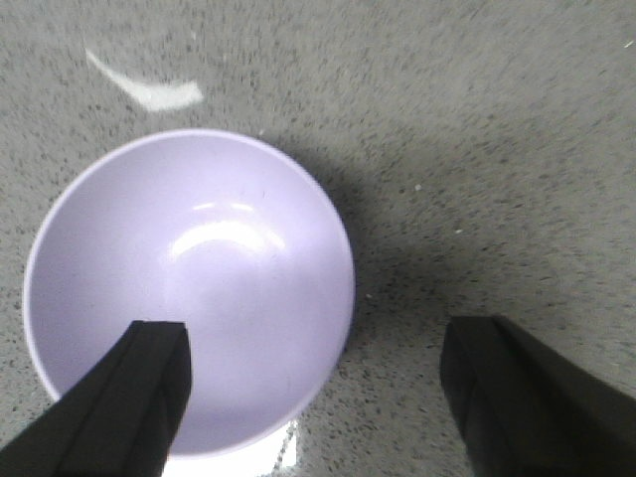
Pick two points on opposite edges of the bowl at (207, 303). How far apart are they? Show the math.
True size ≈ 13.5 cm
Opposite edges: (52, 207), (327, 379)
Size in pixels = √((327 - 52)² + (379 - 207)²) = 324 px
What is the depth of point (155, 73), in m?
0.286
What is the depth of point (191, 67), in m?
0.286
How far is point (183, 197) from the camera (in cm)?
24.5
